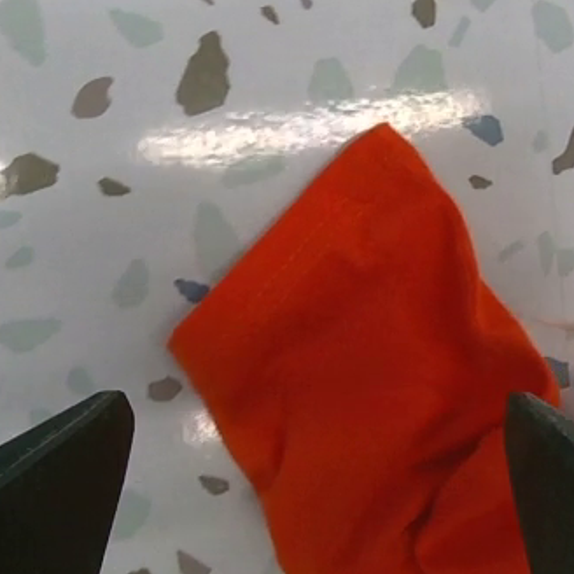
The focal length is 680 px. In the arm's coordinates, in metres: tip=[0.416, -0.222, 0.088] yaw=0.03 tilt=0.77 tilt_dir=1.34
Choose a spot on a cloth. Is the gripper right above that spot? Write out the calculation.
Cloth: at (354, 357)
Where the gripper would land: (272, 352)
Offset right in the picture ≈ 0.025 m
Offset up in the picture ≈ -0.003 m
Picture right, in the arm's axes = (cos(yaw), sin(yaw)) = (cos(0.03), sin(0.03)) = (1.000, 0.030)
Picture up, in the arm's axes = (-sin(yaw), cos(yaw)) = (-0.030, 1.000)
Move = offset right · picture right + offset up · picture up = 0.025 · (1.000, 0.030) + (-0.003) · (-0.030, 1.000) = (0.025, -0.002) m
Goal = tip + move = (0.416, -0.222) + (0.025, -0.002) = (0.441, -0.224) m
Length of the move = √(0.025² + (-0.002)²) = 0.025 m
Lined up (within 0.02 m)? 0.025 ≥ 0.02, so no
